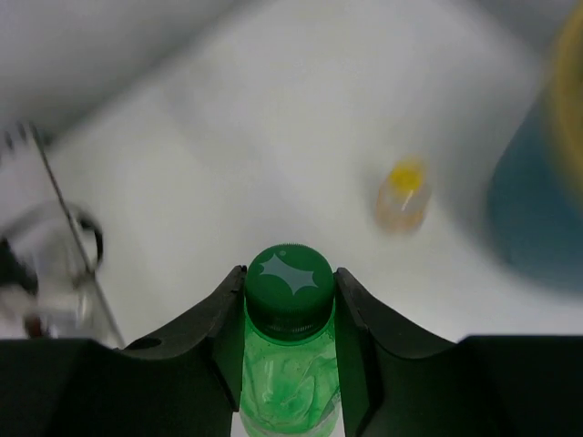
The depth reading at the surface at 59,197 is 58.5 cm.
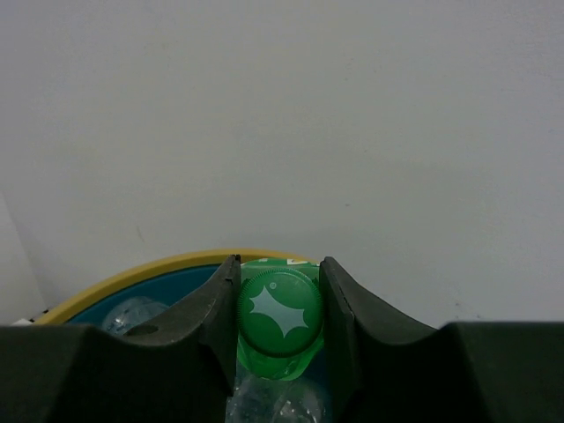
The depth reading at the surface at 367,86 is 28.2 cm.
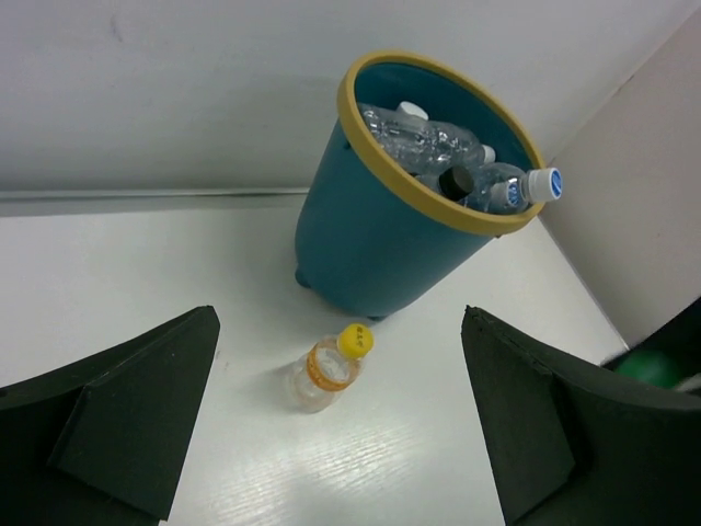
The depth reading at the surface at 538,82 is 75.2 cm.
